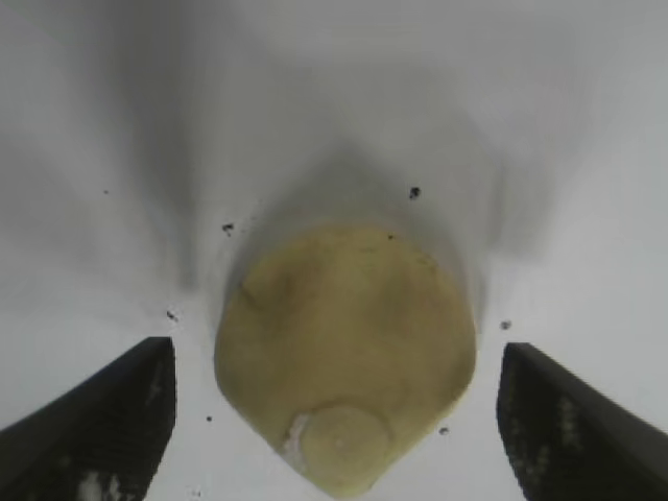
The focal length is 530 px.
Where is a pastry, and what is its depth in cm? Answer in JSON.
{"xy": [344, 356], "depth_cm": 10.6}
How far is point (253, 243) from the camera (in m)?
0.137
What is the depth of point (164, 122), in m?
0.131
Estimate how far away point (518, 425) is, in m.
0.111
